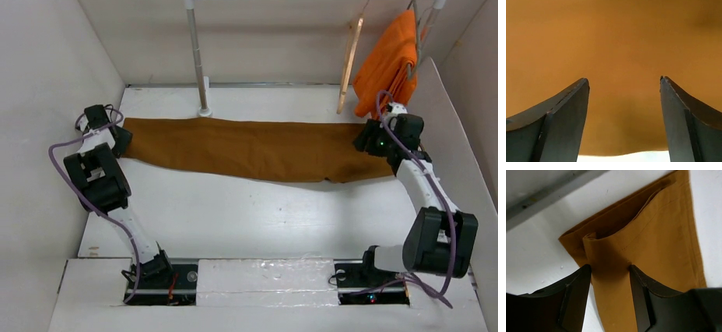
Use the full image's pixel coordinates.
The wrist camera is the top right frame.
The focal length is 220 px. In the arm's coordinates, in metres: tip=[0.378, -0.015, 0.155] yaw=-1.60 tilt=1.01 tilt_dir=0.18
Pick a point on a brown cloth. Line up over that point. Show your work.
Brown cloth: pixel (620, 20)
Where the gripper would land: (659, 79)
Gap right in the image ≈ -0.049 m
Gap up in the image ≈ 0.078 m
Image right, in the arm's axes = (cos(yaw), sin(yaw)) = (cos(-1.60), sin(-1.60)) = (-0.029, -1.000)
Image up, in the arm's axes = (-sin(yaw), cos(yaw)) = (1.000, -0.029)
Move = gap right × image right + gap up × image up = -0.049 × (-0.029, -1.000) + 0.078 × (1.000, -0.029) = (0.079, 0.047) m
Target = tip + move = (0.378, -0.015) + (0.079, 0.047) = (0.457, 0.032) m
Length of the move = √(0.079² + 0.047²) = 0.092 m
Lined up before the move (within 0.02 m)? 0.092 ≥ 0.02, so no
